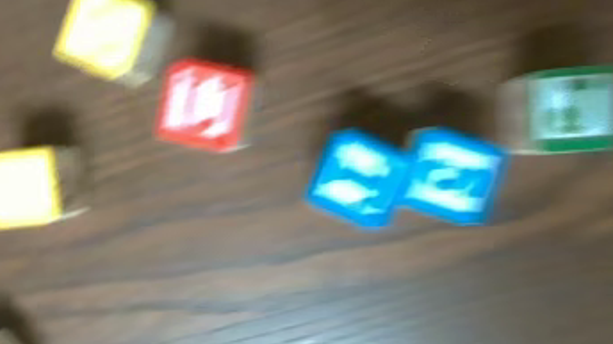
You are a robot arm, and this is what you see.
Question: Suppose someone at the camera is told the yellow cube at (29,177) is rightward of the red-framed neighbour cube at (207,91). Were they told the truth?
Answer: No.

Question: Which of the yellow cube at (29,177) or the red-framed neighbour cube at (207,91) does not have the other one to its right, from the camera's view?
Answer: The red-framed neighbour cube.

